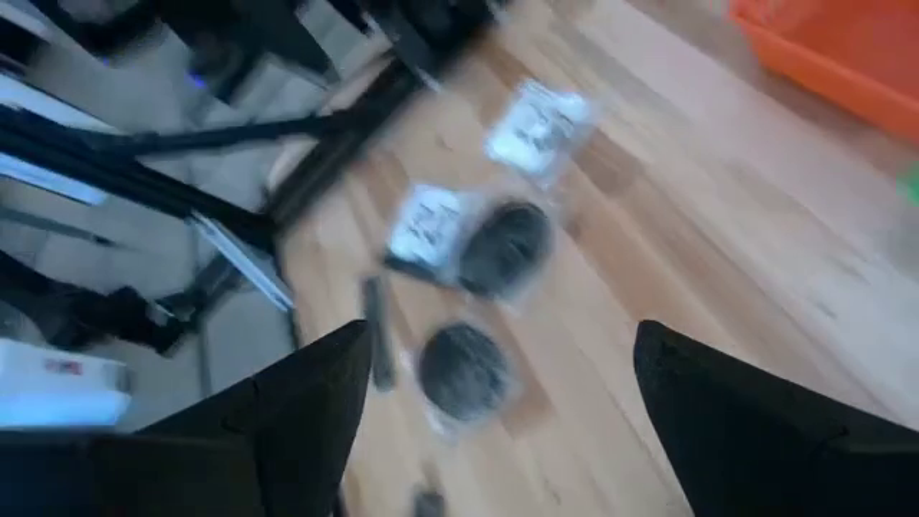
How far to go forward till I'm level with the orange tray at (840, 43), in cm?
Approximately 25.6 cm
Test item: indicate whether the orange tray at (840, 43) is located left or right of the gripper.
Right
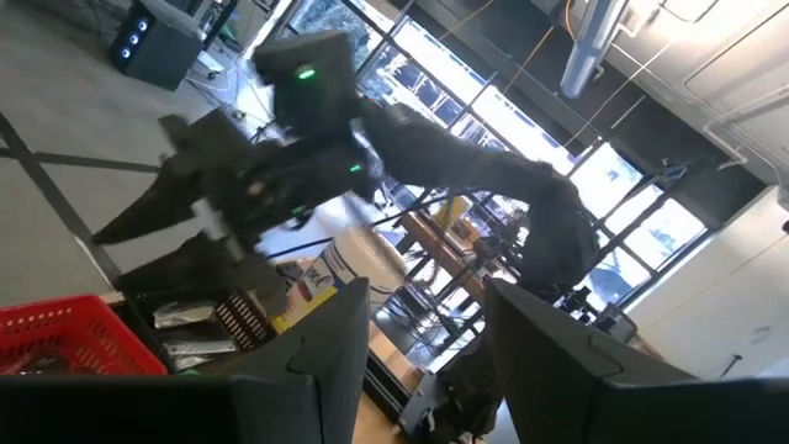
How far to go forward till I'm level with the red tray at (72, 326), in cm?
Approximately 20.7 cm
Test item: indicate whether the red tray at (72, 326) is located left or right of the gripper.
Left
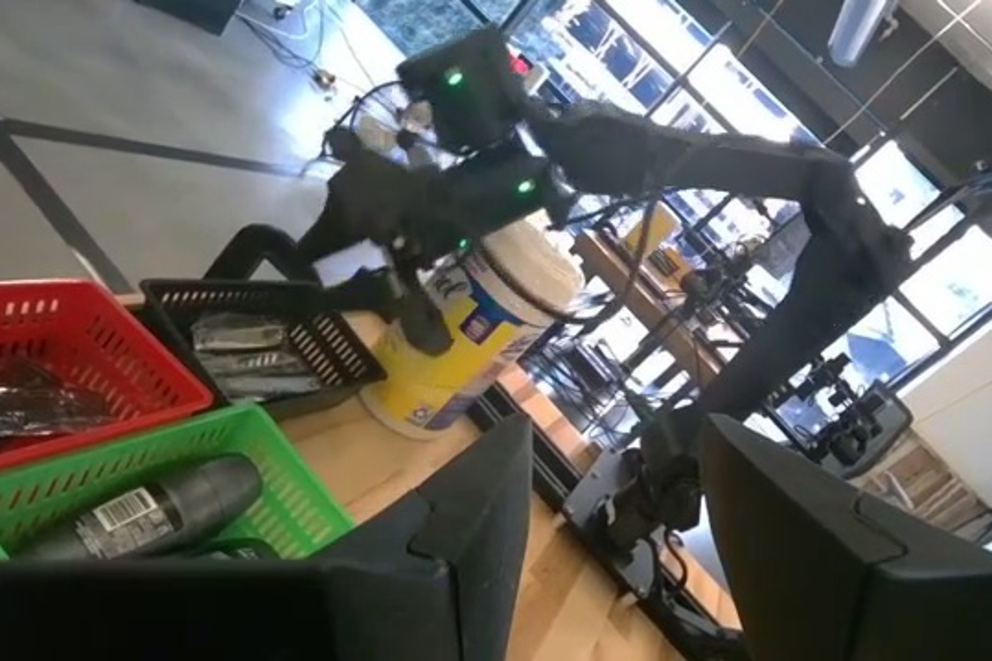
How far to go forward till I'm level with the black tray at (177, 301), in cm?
Approximately 29.3 cm
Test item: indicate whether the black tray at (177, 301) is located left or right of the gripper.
Left
